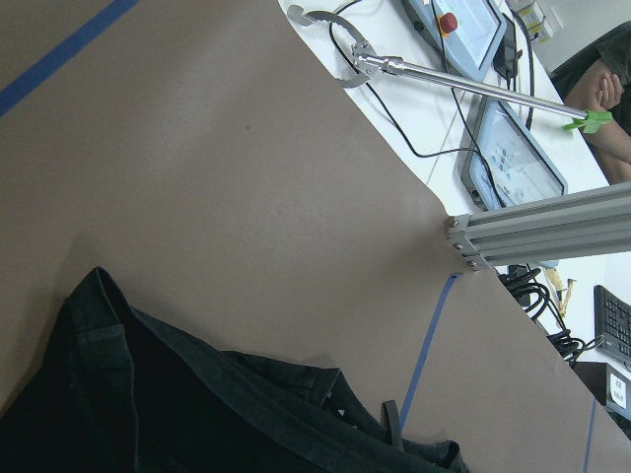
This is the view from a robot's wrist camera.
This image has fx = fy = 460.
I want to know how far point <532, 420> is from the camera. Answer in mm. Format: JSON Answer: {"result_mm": 582}
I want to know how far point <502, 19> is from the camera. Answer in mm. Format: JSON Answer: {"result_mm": 871}
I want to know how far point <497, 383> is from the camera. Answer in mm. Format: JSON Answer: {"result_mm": 542}
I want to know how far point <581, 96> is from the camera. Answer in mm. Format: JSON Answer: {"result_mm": 1307}
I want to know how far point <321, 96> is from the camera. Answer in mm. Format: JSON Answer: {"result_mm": 428}
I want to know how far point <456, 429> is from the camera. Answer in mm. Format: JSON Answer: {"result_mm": 481}
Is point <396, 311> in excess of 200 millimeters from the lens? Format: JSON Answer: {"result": true}
